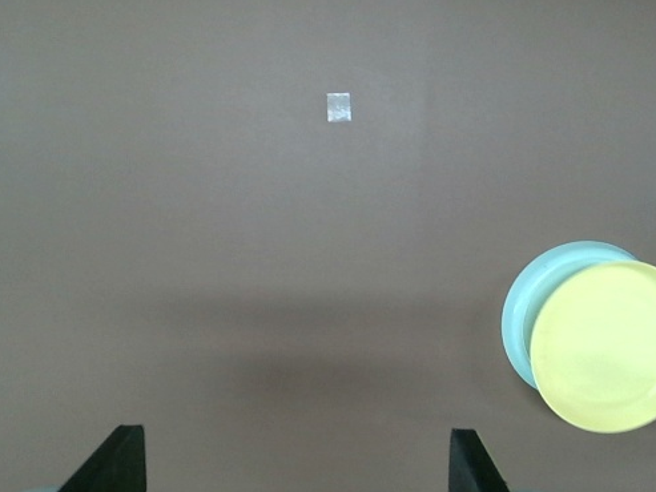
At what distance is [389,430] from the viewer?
588 millimetres

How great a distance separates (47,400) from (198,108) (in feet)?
1.226

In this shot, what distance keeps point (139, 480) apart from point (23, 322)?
1.695 feet

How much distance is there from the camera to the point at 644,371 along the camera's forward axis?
521mm

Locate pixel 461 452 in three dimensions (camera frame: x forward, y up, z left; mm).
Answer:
(135, -54, -35)

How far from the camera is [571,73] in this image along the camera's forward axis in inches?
21.15

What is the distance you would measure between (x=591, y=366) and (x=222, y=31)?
512 mm

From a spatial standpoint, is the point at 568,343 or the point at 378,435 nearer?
the point at 568,343

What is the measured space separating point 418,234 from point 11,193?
1.460 ft

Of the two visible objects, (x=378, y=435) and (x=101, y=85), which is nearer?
(x=101, y=85)

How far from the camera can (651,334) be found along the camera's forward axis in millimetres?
515

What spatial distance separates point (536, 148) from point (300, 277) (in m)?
0.290

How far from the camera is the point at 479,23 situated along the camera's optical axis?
531 millimetres

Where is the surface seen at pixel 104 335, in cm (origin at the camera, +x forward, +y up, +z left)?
(57.7, -10.1, 25.0)

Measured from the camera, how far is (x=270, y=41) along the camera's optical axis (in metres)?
0.536

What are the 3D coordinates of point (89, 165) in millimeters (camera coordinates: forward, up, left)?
(554, 87, 256)

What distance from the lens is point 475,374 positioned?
1.905 feet

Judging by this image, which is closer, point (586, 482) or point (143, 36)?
point (143, 36)

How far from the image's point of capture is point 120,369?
582 millimetres

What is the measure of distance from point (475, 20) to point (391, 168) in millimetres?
174

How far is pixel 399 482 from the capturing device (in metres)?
0.595
